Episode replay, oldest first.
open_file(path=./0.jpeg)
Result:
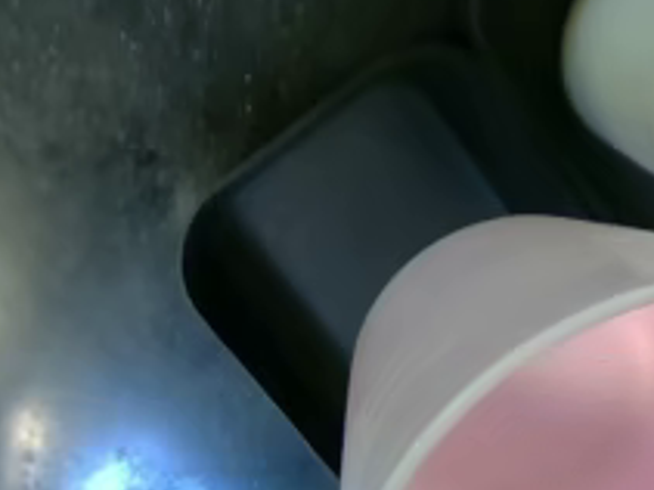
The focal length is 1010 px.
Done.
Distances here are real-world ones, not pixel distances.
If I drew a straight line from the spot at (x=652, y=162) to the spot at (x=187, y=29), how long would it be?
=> 0.12 m
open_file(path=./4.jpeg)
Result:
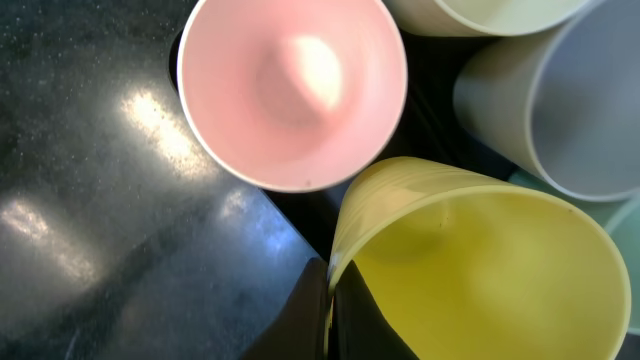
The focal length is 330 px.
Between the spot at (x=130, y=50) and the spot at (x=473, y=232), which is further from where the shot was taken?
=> the spot at (x=130, y=50)
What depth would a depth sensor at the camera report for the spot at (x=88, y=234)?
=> 0.20 m
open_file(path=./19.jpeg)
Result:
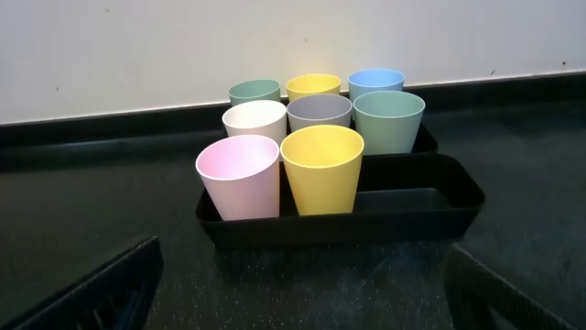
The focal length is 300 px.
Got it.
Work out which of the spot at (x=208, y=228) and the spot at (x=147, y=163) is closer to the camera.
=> the spot at (x=208, y=228)
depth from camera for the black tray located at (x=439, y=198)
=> 0.31 m
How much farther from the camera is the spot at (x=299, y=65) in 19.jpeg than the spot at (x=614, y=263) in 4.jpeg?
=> 0.37 m
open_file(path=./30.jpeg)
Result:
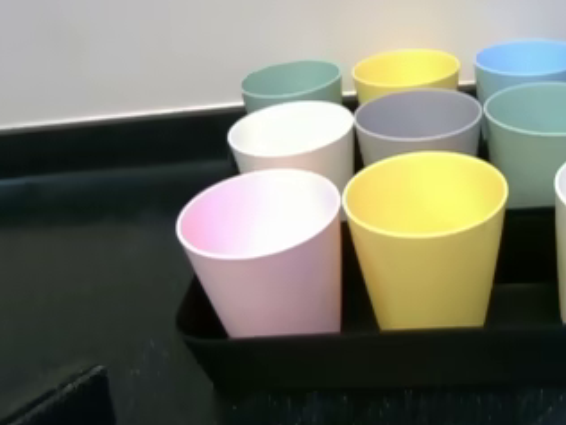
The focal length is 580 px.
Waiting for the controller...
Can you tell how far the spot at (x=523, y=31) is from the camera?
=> 0.43 m
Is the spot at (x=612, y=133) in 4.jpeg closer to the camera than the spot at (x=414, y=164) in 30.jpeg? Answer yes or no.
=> yes
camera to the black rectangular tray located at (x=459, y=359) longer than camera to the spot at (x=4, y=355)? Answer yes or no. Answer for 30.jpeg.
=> no
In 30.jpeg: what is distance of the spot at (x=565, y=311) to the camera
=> 0.27 m
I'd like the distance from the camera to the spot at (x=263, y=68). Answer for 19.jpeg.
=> 0.46 m
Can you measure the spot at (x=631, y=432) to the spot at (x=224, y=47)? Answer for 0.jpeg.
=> 0.15 m
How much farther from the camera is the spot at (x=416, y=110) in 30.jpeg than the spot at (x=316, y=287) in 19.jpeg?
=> 0.13 m
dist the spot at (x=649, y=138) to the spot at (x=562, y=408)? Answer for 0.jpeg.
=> 0.08 m
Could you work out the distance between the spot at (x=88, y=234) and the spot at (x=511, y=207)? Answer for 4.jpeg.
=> 0.23 m
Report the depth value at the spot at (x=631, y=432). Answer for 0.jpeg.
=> 0.17 m
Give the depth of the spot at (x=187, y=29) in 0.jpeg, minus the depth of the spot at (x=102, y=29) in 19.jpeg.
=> -0.18 m
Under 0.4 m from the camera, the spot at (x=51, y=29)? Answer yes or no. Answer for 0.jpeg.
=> yes
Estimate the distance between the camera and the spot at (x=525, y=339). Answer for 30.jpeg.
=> 0.25 m
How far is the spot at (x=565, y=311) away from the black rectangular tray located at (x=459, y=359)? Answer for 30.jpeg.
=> 0.06 m
